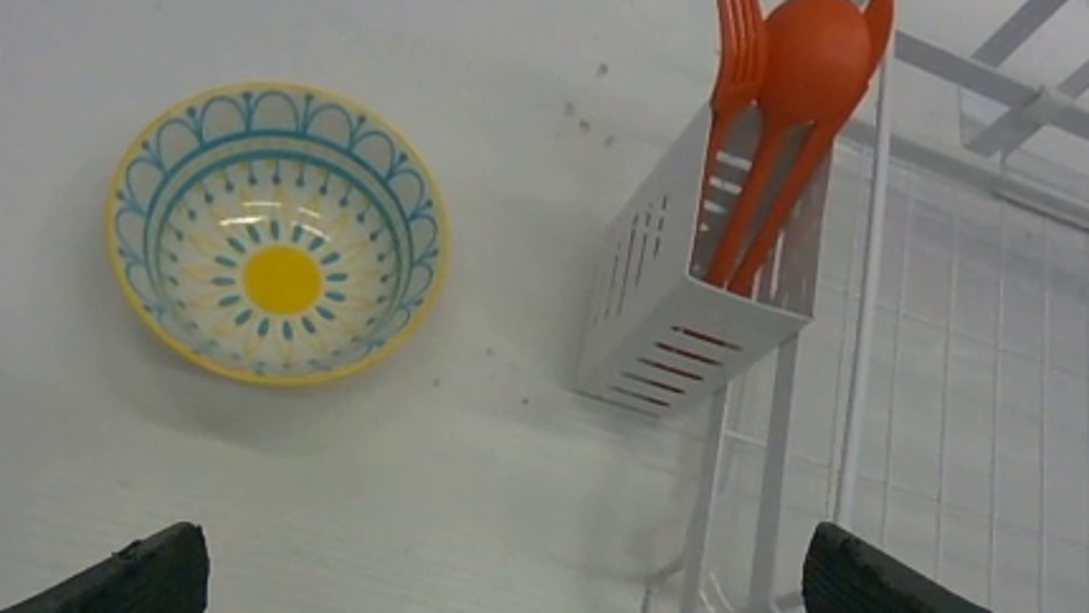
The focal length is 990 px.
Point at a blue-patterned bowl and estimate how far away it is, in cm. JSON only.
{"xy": [274, 221], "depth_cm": 39.8}
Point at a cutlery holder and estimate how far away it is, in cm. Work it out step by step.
Position in the image: (669, 335)
Endpoints: (683, 407), (732, 125)
Apparent size = √((732 - 683)² + (407 - 125)²) = 286 px
Physical size ≈ 11.2 cm
Depth = focal length · physical size / apparent size = 990 · 11.2 / 286 = 38.8 cm
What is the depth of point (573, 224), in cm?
45.4
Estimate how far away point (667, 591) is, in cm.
41.0
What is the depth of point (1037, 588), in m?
0.465
